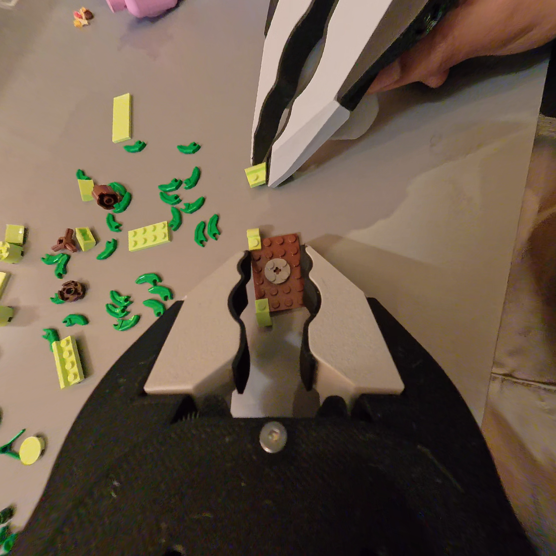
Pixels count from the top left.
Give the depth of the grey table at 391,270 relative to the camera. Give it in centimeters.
14.0
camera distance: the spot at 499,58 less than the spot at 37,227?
yes
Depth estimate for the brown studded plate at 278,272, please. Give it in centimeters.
14.7
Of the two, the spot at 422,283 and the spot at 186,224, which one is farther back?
spot at 186,224
